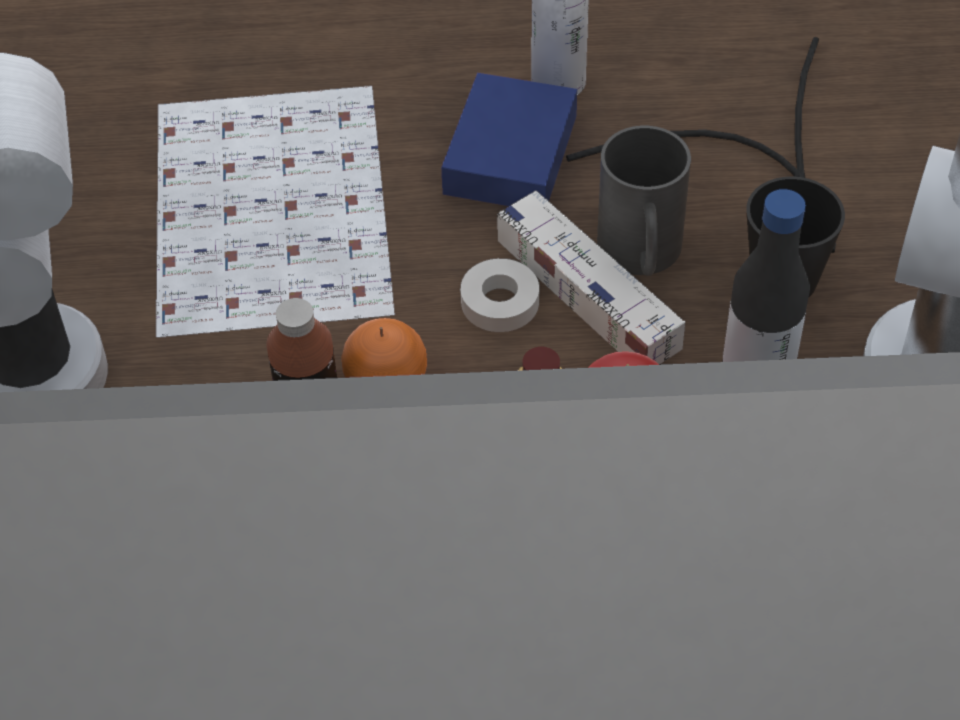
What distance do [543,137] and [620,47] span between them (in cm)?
18.7

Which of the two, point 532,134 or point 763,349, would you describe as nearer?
point 763,349

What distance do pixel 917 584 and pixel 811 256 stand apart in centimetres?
52.5

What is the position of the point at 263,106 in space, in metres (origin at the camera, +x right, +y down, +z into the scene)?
(-0.212, -0.248, 1.746)

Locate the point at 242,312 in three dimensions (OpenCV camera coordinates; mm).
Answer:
(-211, -42, 1581)

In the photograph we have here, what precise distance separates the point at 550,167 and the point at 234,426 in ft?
2.61

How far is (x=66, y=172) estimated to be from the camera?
1298mm

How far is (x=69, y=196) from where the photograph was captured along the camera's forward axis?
4.304 ft

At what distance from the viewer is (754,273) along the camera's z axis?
1.38 metres

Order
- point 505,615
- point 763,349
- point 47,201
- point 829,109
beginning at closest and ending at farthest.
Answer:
1. point 505,615
2. point 47,201
3. point 763,349
4. point 829,109

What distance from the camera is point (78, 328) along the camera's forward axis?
152.8 centimetres

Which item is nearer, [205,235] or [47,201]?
[47,201]

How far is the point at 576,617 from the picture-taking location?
1.05 m

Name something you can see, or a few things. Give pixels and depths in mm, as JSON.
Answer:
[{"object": "mug", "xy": [639, 212], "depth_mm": 1536}]

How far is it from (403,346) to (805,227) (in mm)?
382

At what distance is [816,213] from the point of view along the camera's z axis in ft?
5.12

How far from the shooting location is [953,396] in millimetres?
893

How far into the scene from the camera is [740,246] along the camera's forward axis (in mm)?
1619
